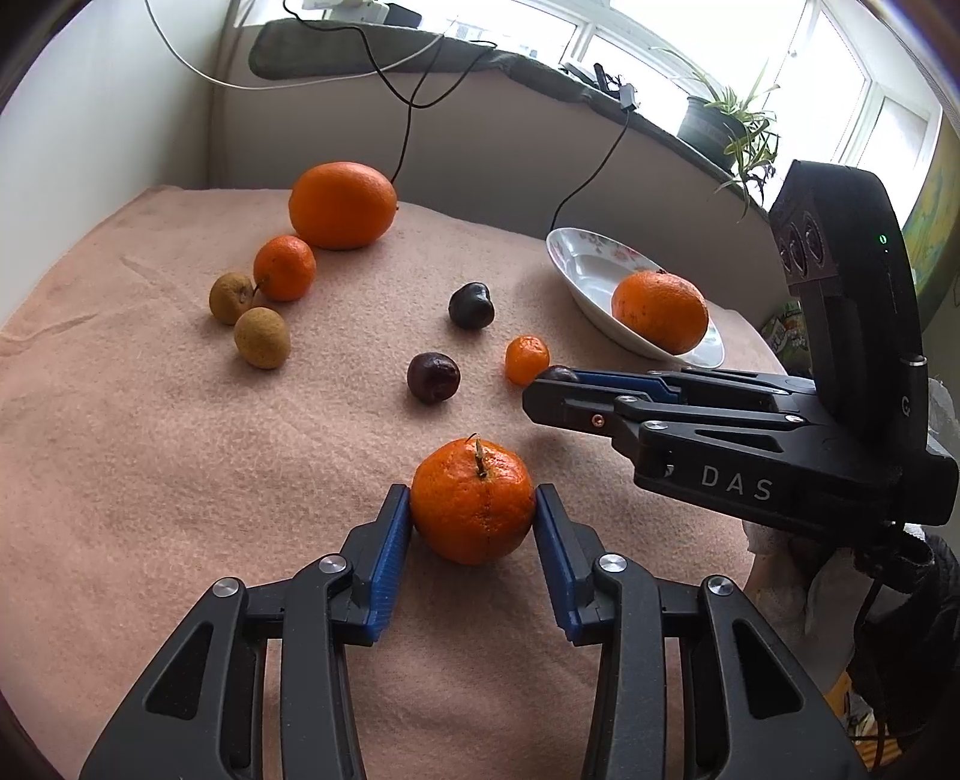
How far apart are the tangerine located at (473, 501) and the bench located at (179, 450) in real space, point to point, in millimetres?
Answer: 115 mm
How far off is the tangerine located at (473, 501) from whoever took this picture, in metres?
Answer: 0.101 m
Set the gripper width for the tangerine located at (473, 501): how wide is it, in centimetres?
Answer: 3.8 cm
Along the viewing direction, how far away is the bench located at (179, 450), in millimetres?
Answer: 110 mm
